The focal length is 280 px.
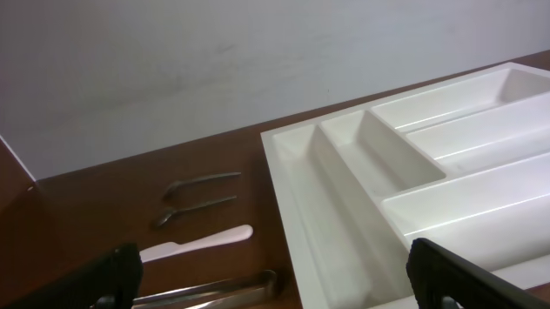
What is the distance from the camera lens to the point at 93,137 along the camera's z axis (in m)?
0.603

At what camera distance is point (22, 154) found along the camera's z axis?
608 millimetres

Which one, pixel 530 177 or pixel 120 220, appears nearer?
pixel 530 177

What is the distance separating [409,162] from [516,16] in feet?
1.589

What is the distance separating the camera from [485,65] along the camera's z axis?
1.974ft

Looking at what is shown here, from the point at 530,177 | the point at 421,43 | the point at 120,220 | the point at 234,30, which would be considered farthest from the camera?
the point at 421,43

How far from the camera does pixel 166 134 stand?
2.015ft

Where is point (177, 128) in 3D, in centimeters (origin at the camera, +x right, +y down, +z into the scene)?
(-21.1, -5.6, 60.9)

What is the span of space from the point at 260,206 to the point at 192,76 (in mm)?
320

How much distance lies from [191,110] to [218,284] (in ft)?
1.300

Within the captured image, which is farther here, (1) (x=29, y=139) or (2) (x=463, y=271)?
(1) (x=29, y=139)

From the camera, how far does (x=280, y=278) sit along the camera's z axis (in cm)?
27.9

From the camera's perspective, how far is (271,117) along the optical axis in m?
0.618

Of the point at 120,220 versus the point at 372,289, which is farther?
the point at 120,220

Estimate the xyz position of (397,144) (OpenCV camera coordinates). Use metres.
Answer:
(0.157, -0.012, 0.360)

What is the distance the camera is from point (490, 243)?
0.258 meters

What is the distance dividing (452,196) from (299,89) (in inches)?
15.08

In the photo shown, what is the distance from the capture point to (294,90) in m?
0.592

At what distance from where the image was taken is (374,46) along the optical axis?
56.2cm

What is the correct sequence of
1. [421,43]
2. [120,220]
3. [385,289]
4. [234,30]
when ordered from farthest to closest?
1. [421,43]
2. [234,30]
3. [120,220]
4. [385,289]

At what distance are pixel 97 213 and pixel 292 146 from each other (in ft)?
1.110

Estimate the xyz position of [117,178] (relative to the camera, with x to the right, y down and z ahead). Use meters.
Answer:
(-0.312, 0.047, 0.560)

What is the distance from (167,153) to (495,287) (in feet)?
2.009
